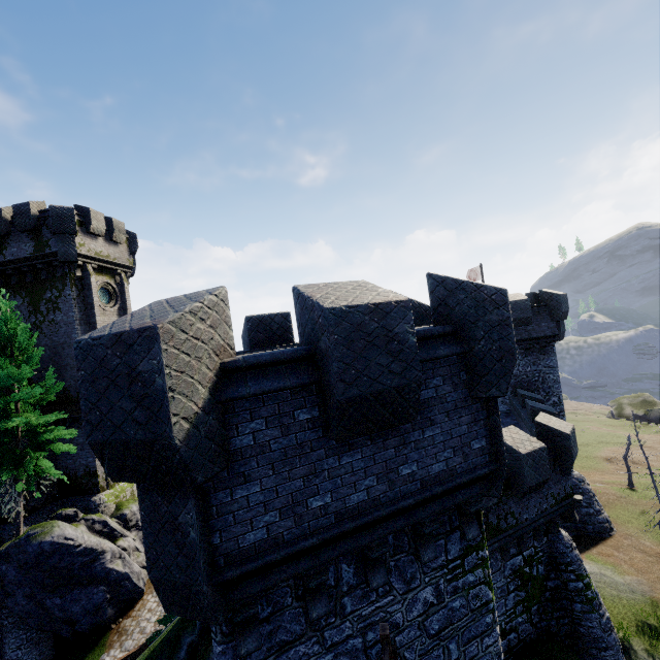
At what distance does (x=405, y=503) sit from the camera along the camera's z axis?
4.99 meters

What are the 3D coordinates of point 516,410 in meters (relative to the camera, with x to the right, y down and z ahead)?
(11.70, 5.09, 20.73)

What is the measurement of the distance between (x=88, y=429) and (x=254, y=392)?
1902 mm

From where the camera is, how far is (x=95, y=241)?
2500 centimetres

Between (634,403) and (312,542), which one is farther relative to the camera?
(634,403)

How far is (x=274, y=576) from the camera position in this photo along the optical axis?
4.30m

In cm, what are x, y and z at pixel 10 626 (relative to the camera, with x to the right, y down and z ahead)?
(-1792, 1665, 1853)

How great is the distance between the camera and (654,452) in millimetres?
38469

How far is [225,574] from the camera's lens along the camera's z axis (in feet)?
13.0

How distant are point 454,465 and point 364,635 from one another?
297cm

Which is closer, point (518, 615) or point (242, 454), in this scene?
point (242, 454)

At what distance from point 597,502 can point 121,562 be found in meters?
30.1

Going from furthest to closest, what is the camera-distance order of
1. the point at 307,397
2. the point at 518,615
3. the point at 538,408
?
1. the point at 538,408
2. the point at 518,615
3. the point at 307,397

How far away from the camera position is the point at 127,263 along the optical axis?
92.3ft

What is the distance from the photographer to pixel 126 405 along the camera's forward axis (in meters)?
3.57

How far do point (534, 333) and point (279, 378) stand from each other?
76.2ft

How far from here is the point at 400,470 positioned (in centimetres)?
507

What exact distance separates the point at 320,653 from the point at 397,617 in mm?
1367

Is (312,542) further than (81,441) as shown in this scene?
No

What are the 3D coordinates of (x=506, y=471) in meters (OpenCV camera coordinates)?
(6.96, 5.58, 12.99)

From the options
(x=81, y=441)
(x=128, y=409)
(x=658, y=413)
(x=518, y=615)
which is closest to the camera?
(x=128, y=409)

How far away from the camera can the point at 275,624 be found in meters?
4.65

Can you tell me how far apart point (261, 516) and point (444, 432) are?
123 inches
